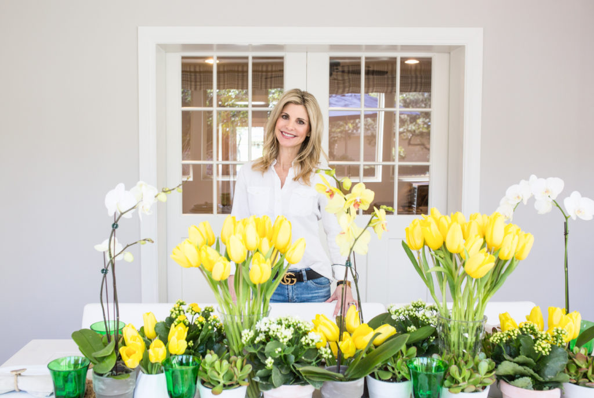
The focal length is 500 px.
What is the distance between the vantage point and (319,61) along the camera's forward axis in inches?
131

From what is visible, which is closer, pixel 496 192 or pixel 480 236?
pixel 480 236

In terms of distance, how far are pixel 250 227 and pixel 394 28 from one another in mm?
2442

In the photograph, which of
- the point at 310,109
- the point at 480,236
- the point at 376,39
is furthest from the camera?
the point at 376,39

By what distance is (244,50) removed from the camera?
10.8 feet

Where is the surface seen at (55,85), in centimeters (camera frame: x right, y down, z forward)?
(-149, -70, 312)

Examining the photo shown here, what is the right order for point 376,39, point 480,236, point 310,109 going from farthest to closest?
point 376,39
point 310,109
point 480,236

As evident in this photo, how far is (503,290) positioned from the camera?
10.6ft

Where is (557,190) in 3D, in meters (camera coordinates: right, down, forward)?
(0.61, -0.02, 1.19)

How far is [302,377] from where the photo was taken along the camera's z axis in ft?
3.43

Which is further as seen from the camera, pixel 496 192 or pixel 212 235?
pixel 496 192

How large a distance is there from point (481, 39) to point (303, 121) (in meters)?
1.63

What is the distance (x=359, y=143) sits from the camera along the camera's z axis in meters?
3.48

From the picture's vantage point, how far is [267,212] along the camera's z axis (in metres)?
2.14

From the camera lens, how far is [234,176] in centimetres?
348

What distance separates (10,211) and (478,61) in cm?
307

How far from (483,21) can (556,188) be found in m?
2.28

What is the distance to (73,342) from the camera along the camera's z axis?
5.53 feet

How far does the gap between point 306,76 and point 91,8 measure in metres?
1.40

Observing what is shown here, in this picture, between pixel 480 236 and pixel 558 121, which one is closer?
pixel 480 236

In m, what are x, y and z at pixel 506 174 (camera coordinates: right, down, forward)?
(1.33, -0.15, 3.20)

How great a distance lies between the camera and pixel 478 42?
10.2 ft

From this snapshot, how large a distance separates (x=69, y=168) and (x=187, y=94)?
895 mm
